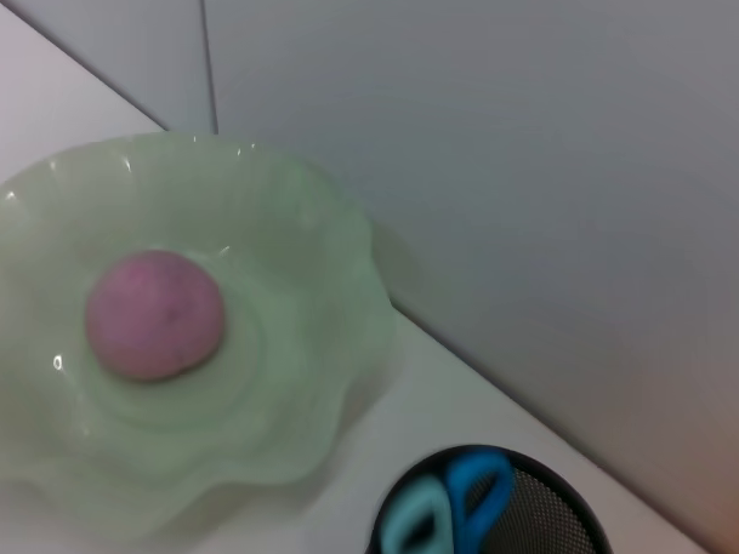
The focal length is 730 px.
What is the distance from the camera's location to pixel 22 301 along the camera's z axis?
0.371m

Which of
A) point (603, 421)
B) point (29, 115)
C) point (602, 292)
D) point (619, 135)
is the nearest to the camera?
point (619, 135)

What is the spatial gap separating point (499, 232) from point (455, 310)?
0.228 feet

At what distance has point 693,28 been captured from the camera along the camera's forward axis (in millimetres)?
213

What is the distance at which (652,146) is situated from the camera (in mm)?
244

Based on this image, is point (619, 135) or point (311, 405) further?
point (311, 405)

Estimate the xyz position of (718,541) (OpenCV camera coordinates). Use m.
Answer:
(0.163, 0.123, 0.343)

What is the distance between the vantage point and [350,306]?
36.9cm

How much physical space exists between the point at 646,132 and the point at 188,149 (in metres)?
0.247

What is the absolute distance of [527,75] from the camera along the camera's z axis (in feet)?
0.856

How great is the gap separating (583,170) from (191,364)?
0.208 meters

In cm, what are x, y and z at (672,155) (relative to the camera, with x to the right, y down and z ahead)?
(9.9, -4.0, 24.1)

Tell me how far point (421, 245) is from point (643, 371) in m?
0.119

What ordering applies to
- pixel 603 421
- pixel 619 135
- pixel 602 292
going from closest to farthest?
1. pixel 619 135
2. pixel 602 292
3. pixel 603 421

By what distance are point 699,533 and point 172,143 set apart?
1.084 ft

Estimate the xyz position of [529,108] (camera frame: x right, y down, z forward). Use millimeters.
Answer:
(59, -62, 269)

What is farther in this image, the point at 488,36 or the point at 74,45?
the point at 74,45

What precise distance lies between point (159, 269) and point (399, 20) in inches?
6.45

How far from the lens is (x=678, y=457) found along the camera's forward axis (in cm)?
32.8

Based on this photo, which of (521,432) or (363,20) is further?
(521,432)

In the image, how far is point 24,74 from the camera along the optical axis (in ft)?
1.659

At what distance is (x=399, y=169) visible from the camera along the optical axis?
340 millimetres

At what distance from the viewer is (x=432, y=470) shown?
0.837 ft
